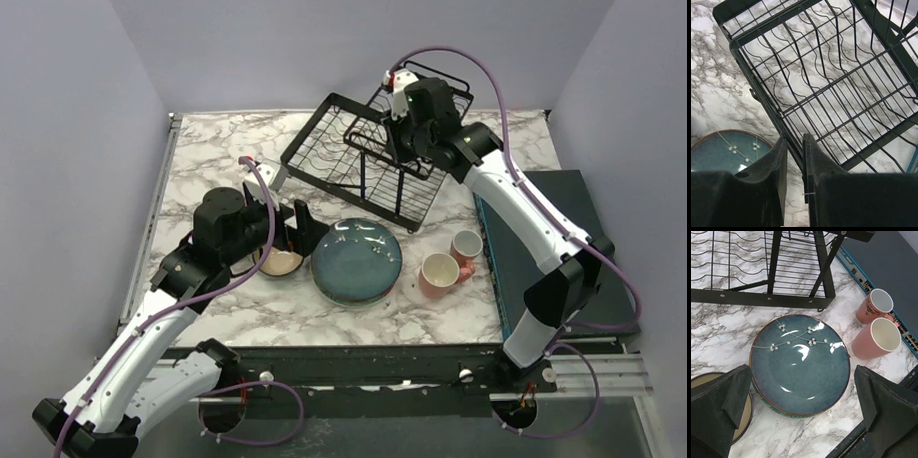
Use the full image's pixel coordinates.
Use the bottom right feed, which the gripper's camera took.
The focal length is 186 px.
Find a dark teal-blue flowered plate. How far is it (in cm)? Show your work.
Position in the image: (800, 363)
Edges: (799, 314), (799, 417)
Size in pixels = 417 - 314 = 103 px
True size ≈ 21.5 cm
Depth = focal length × true size / size in pixels = 186 × 21.5 / 103 = 38.8 cm
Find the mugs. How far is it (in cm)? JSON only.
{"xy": [880, 337], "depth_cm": 46.8}
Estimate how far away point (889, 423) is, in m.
0.09
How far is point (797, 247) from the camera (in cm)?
55.9
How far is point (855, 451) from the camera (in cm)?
40.8
